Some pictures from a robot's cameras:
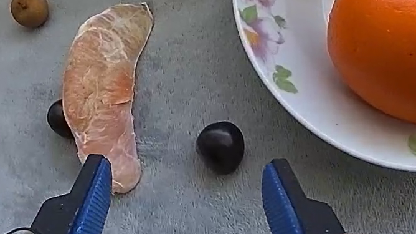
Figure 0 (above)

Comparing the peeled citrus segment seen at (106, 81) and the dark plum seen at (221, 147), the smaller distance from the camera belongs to the dark plum.
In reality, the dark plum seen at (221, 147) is 2.3 cm wide.
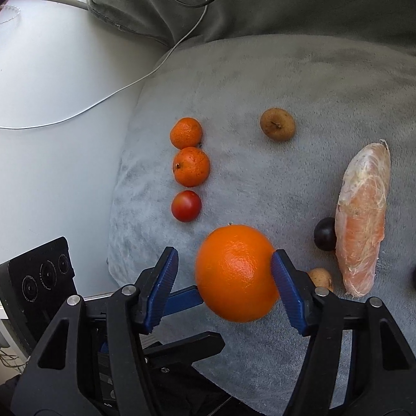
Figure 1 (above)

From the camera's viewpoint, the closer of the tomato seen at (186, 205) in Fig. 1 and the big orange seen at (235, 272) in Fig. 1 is the big orange.
